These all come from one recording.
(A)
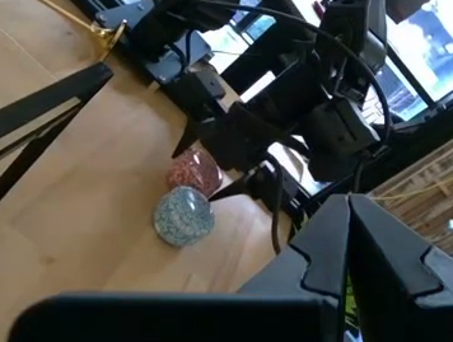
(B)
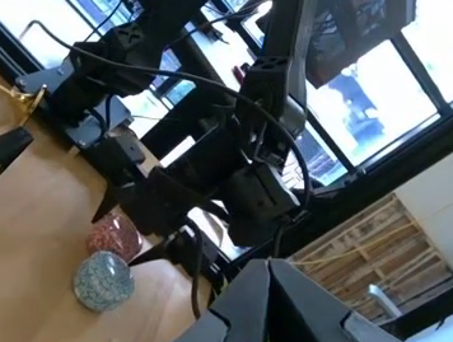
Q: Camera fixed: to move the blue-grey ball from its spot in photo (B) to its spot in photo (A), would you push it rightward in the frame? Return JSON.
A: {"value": "yes"}
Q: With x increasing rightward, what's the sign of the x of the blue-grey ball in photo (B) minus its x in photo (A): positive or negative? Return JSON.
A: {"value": "negative"}
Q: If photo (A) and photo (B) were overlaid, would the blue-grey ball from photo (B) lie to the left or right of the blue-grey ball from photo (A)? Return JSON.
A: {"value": "left"}
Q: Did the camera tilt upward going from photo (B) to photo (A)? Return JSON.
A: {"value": "no"}
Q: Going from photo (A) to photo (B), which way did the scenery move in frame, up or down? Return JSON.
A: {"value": "down"}
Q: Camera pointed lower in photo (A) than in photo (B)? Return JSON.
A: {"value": "yes"}
